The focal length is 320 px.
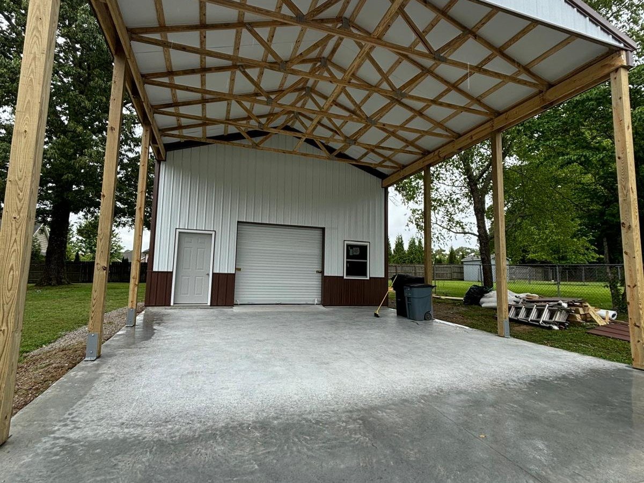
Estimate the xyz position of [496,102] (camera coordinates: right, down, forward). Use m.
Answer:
(3.14, -2.50, 5.75)

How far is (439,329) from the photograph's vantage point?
19.7 feet

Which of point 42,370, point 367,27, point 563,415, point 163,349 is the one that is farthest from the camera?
point 367,27

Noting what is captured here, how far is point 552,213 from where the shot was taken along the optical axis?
1100 cm

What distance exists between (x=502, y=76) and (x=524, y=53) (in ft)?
1.28

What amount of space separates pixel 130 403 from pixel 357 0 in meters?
5.74

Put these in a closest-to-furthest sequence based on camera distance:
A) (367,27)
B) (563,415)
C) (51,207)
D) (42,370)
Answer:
(563,415) → (42,370) → (367,27) → (51,207)

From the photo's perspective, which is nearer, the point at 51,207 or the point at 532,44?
the point at 532,44

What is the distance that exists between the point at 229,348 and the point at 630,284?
16.3 feet

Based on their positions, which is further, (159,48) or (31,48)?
(159,48)

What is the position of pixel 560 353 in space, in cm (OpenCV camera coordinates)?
(335, 157, 448)

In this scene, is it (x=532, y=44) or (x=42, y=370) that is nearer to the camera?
(x=42, y=370)

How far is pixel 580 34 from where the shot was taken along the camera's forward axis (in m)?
3.76

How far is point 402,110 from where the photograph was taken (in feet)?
22.7

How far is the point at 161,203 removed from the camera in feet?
26.2

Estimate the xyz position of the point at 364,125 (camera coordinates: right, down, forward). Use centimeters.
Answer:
(99, -272, 752)

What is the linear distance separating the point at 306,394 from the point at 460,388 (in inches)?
57.3

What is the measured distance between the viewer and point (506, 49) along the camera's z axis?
184 inches

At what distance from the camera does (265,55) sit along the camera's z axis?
5691 millimetres

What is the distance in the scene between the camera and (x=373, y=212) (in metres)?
9.98

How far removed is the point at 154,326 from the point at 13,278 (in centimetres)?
404

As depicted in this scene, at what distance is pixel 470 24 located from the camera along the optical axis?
4477 millimetres

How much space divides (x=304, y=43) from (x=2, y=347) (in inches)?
240
